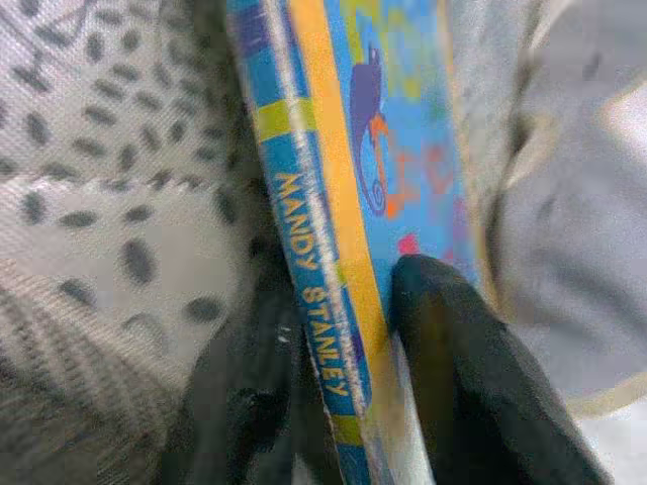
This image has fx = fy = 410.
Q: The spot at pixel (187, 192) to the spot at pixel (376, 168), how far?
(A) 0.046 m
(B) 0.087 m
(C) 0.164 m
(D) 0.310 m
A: A
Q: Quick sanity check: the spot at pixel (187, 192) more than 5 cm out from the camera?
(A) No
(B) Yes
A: B
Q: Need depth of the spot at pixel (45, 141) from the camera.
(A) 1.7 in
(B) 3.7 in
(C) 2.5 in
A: C
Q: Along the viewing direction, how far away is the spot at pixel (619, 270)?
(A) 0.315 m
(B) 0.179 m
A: B
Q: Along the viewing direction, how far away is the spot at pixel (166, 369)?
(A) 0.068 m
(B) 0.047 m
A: A
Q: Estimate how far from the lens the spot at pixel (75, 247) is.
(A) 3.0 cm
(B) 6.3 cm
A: B
